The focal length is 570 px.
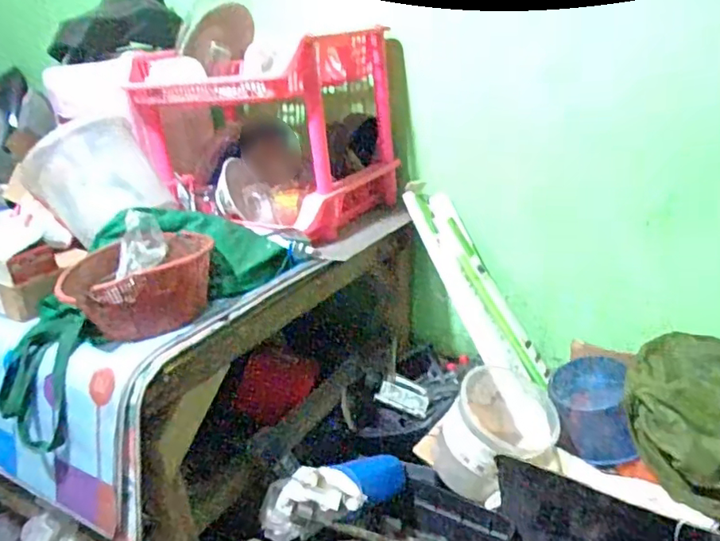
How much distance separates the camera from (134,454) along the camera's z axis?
0.711 meters

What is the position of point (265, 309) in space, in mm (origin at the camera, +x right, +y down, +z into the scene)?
(-143, 59, 871)

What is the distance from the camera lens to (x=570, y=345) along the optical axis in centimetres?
117.2

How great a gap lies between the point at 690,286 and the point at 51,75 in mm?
1298

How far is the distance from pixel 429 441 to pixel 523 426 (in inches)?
6.91

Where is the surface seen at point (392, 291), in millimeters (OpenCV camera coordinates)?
(72, 46, 1253)

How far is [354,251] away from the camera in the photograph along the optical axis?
102.2cm

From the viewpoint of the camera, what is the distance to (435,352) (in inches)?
51.08

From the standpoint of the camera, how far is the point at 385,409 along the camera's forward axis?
1134 millimetres

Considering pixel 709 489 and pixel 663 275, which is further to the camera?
pixel 663 275

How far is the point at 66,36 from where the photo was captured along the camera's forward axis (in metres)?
1.108

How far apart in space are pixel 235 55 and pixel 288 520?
0.851 meters

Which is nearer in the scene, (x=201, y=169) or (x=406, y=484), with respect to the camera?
(x=406, y=484)

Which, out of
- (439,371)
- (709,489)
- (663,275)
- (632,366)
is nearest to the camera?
(709,489)

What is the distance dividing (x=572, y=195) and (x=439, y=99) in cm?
32.0

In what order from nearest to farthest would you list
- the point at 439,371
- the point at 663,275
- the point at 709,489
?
1. the point at 709,489
2. the point at 663,275
3. the point at 439,371

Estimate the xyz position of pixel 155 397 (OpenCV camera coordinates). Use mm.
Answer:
(-257, 159, 719)

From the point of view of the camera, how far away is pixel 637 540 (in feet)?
2.685

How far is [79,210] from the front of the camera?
99.1cm

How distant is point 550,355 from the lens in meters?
1.192

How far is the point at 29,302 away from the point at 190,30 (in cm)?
55.3

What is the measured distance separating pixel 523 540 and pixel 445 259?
1.635 feet

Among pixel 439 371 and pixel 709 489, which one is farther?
pixel 439 371
